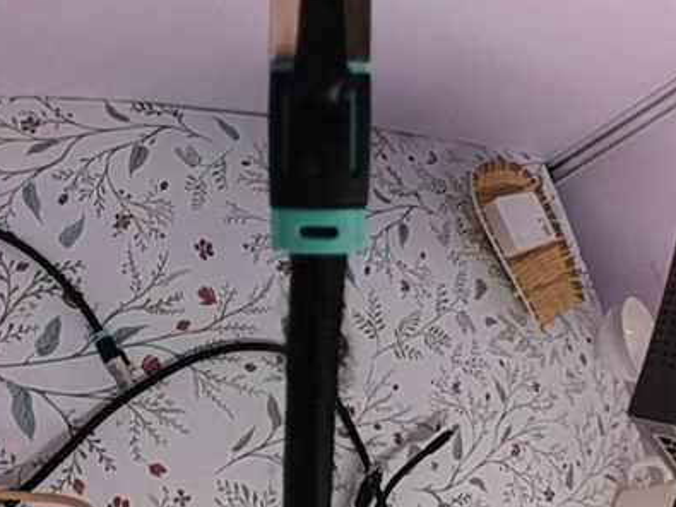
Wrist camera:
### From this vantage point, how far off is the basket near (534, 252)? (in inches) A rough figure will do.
The distance from the camera to the basket near (534, 252) is 28 inches.

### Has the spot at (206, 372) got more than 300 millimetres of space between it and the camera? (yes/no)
yes

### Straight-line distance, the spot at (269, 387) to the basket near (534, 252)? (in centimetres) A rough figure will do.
The Euclidean distance from the spot at (269, 387) to the basket near (534, 252) measures 42 centimetres.

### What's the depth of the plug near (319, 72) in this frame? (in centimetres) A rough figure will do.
Measured from the camera, the plug near (319, 72) is 6 centimetres away.

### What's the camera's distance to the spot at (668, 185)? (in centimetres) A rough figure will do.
From the viewpoint of this photo, the spot at (668, 185) is 78 centimetres away.

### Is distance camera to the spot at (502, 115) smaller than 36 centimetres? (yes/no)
no

